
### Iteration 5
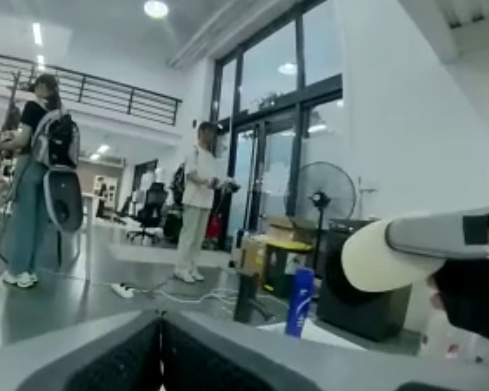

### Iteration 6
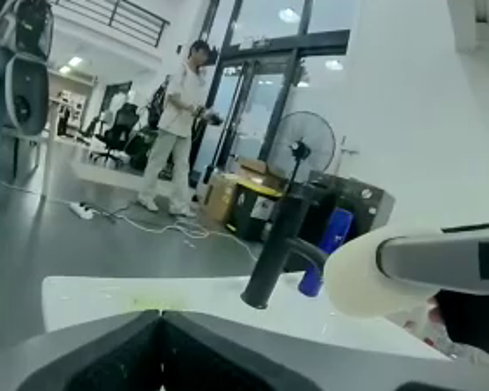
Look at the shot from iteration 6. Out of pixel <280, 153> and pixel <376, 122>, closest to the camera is pixel <376, 122>.
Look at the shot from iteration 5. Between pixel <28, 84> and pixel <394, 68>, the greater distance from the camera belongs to pixel <28, 84>.
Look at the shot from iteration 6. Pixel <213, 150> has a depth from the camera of 4.6 m.
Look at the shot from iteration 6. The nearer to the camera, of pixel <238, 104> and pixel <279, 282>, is pixel <279, 282>.
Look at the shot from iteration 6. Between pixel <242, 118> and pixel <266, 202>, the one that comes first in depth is pixel <266, 202>.
